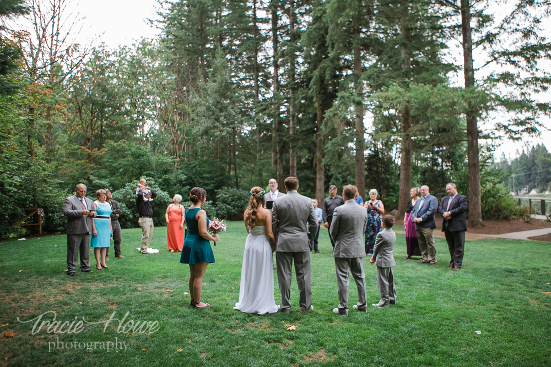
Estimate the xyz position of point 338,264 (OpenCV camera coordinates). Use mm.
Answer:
(925, 1188, 5000)

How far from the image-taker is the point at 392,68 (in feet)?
57.8

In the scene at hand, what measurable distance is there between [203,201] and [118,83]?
2378 cm

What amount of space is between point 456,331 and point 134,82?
25.9 metres

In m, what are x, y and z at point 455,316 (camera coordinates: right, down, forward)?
(2.57, 1.90, 4.87)

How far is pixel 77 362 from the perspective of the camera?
3488mm

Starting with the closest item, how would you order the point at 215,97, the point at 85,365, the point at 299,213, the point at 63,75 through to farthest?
the point at 85,365
the point at 299,213
the point at 63,75
the point at 215,97

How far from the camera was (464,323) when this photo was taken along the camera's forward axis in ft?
15.0

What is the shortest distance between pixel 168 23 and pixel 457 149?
2671 cm

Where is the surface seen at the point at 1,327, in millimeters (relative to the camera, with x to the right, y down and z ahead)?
(-3416, 1803, 4258)

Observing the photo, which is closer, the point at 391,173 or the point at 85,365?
the point at 85,365

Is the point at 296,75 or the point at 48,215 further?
the point at 296,75

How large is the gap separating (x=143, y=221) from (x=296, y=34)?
1919 centimetres

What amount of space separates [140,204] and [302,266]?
645cm

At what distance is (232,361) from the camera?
352 centimetres

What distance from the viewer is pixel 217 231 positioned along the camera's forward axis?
5.57m

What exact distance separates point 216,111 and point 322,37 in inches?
355

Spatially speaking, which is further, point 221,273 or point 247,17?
point 247,17

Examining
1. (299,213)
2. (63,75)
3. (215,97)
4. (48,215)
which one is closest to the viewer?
(299,213)

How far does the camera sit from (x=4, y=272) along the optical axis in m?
7.30

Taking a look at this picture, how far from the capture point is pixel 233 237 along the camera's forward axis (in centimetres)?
1438

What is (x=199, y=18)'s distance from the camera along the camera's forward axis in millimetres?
29938

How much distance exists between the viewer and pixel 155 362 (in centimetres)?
349
